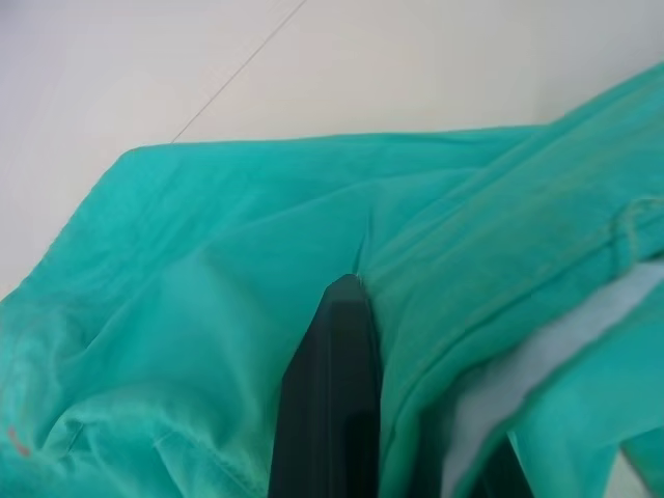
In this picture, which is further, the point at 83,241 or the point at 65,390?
the point at 83,241

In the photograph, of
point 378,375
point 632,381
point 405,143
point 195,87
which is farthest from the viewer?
point 195,87

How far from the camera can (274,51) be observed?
23.5cm

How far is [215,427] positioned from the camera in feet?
0.287

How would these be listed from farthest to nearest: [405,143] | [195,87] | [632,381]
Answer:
1. [195,87]
2. [405,143]
3. [632,381]

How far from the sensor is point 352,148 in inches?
6.16

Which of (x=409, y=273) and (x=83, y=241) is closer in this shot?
(x=409, y=273)

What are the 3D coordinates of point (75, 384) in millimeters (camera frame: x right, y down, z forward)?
(-88, 46, 137)

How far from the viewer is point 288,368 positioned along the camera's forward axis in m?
0.070

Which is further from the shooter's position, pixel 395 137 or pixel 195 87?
pixel 195 87

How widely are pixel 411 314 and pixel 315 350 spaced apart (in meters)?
0.018

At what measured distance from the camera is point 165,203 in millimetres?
183

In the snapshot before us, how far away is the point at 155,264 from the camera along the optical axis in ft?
0.566

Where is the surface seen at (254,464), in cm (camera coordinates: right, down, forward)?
(-1.6, 4.3, 8.1)

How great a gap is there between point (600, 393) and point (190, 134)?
195 mm

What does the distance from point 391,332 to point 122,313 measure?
0.398 feet

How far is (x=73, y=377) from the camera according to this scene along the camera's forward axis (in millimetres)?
138

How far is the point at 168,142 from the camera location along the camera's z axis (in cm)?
19.8

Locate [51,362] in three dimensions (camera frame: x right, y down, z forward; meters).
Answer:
(-0.101, 0.041, 0.145)

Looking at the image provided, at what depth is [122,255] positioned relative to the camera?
7.11 inches

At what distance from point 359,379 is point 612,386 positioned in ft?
0.290

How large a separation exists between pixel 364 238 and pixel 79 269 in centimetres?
13.9

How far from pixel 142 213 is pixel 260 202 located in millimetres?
64
